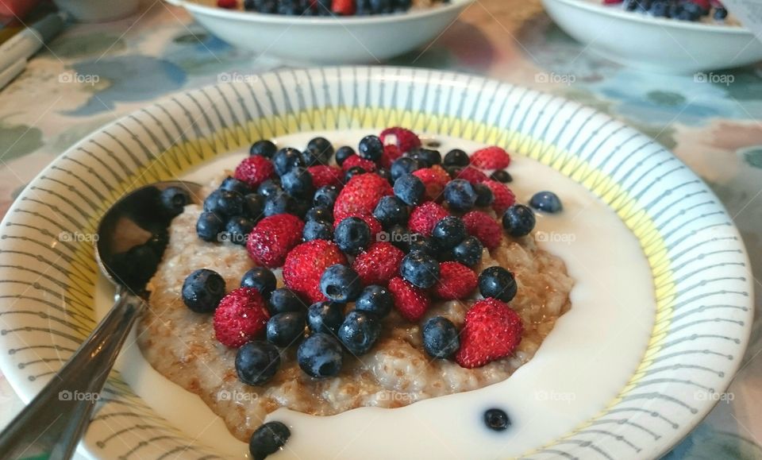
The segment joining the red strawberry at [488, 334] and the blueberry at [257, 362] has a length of 54 millimeters.
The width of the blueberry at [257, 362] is 11 millimeters.
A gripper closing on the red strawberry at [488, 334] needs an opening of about 18 millimeters.
